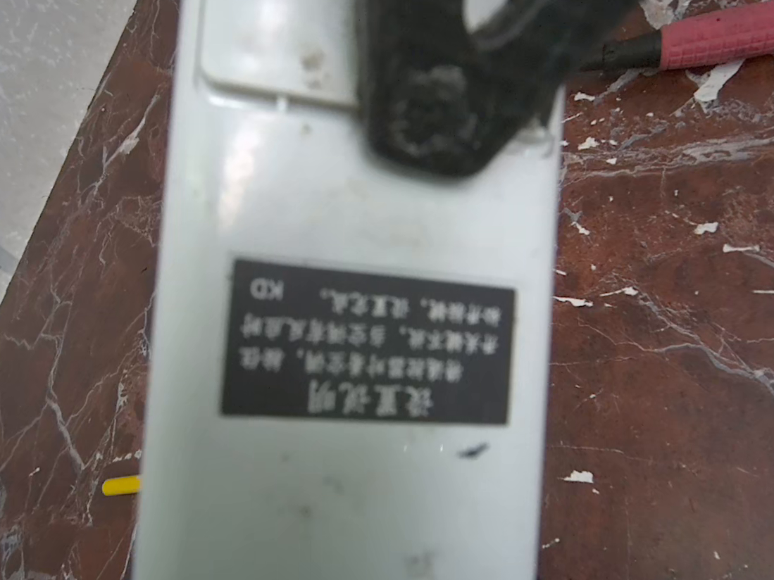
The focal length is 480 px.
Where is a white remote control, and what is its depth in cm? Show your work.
Location: (349, 377)
Edge pixels: (157, 280), (550, 311)
Span in pixels = sqrt((550 - 157)^2 + (311 - 280)^2) = 394 px
True span: about 5.1 cm
Distance = focal length * true span / span in pixels = 480 * 5.1 / 394 = 6.2 cm
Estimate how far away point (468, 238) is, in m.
0.061
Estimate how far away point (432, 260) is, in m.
0.060
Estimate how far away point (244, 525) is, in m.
0.055
